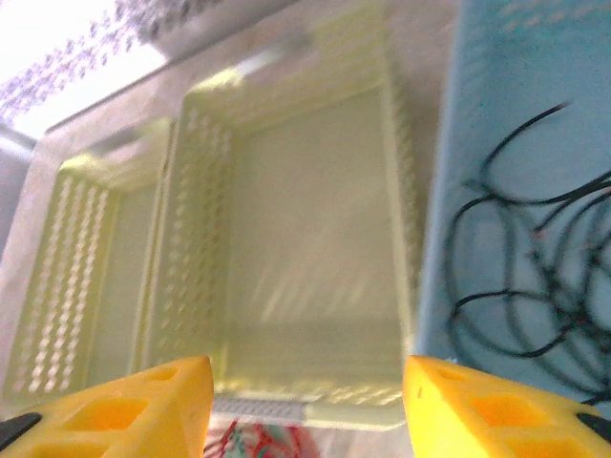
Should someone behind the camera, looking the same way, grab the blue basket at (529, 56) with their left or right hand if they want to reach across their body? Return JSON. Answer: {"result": "left"}
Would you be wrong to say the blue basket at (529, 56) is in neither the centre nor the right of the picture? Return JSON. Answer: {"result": "yes"}
